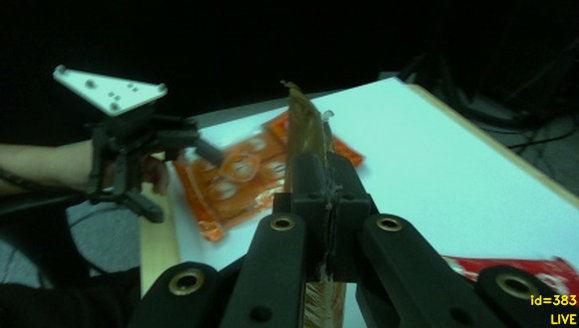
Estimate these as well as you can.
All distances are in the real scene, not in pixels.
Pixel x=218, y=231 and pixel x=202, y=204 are 0.05 m apart.
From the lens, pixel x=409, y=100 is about 0.58 m away.
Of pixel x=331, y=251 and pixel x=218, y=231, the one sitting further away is pixel x=218, y=231.
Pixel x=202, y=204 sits 0.40 m from the camera.
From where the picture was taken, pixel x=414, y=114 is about 0.55 m away.
